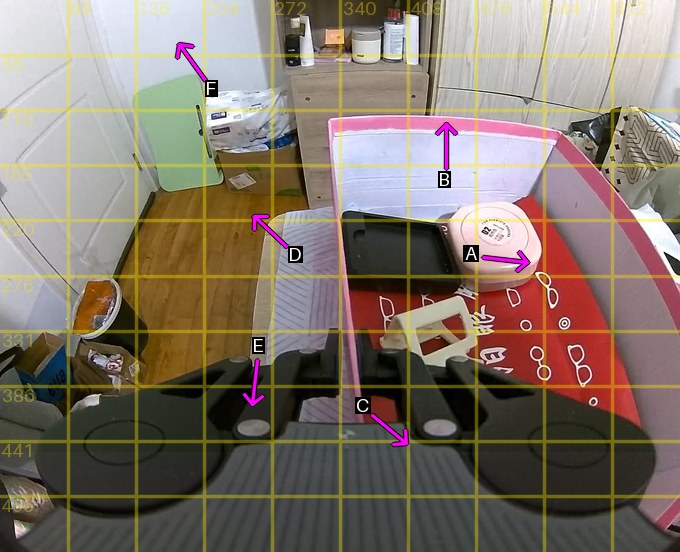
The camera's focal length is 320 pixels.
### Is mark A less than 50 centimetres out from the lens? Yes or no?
Yes.

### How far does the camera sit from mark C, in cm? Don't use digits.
Six centimetres.

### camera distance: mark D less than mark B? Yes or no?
No.

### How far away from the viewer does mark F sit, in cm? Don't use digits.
Ninety-five centimetres.

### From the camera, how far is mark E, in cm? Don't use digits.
Seven centimetres.

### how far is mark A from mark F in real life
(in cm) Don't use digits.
One hundred forty-four centimetres.

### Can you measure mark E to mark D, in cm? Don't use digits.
One hundred thirty centimetres.

